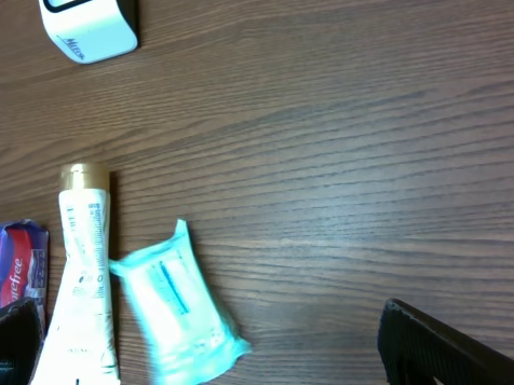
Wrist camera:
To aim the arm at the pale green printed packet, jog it 0.4 inches to the left and 6.4 inches down.
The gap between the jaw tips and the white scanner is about 13.8 inches.
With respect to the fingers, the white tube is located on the left.
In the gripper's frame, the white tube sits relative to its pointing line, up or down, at 7.8 inches down.
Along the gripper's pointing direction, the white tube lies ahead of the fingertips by 5.7 inches.
